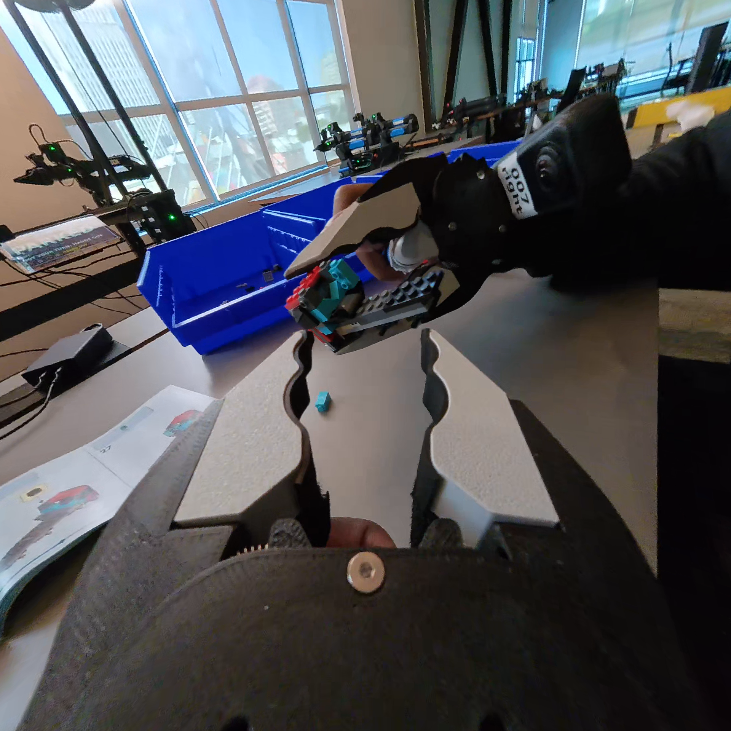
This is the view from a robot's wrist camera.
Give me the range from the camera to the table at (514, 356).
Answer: 0.27 m
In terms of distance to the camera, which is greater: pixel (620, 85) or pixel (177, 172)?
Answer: Pixel (620, 85)
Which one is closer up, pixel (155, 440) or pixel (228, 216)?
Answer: Pixel (155, 440)
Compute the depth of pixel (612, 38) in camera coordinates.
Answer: 4.68 m
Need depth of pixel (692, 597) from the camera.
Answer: 0.17 m
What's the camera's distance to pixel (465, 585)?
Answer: 0.05 m
